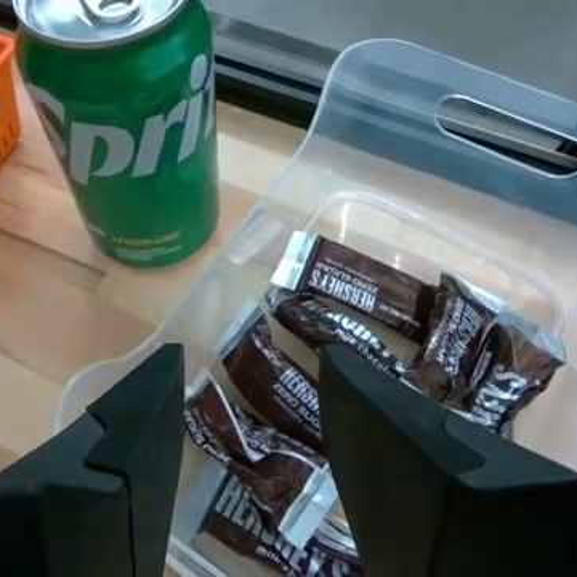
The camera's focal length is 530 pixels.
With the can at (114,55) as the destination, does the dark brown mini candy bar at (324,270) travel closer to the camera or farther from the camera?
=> closer
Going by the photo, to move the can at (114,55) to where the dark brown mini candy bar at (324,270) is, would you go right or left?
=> right
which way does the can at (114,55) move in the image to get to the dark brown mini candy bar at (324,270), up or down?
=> down
